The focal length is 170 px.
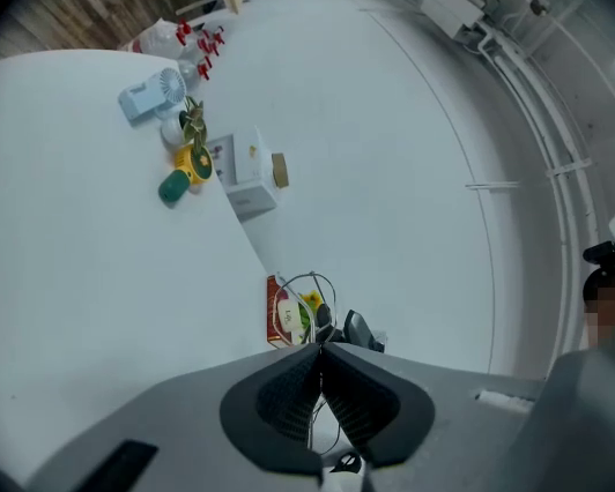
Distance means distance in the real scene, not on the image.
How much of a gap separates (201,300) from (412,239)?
1010 millimetres

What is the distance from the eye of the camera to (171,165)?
24.9 cm

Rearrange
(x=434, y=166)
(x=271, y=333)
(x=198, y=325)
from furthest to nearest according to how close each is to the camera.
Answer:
(x=434, y=166) → (x=271, y=333) → (x=198, y=325)

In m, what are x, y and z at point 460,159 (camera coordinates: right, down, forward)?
(1.067, -0.629, 0.911)

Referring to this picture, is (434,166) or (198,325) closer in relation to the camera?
(198,325)

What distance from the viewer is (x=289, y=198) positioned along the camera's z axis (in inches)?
38.06

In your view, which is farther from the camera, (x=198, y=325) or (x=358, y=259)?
(x=358, y=259)

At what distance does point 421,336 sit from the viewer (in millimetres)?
849

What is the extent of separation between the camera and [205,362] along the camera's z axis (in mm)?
281

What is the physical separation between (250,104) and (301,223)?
3.241ft

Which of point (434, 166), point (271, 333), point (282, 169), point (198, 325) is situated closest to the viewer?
point (198, 325)

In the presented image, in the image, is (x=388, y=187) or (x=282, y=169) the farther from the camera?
(x=388, y=187)

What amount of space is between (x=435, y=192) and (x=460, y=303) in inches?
28.73

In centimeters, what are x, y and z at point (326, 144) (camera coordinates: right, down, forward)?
(10.9, -61.8, 98.3)

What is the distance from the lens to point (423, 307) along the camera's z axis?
0.86m

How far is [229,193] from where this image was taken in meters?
0.71

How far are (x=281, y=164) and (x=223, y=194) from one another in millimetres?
434

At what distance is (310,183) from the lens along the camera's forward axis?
967 mm

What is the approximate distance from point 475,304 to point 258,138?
1.57 metres

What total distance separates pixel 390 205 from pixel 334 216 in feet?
1.09

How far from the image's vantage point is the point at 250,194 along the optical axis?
0.75 metres

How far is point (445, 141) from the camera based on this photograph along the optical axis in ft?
3.05

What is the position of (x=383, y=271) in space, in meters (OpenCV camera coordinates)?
(0.415, 0.142, 0.899)
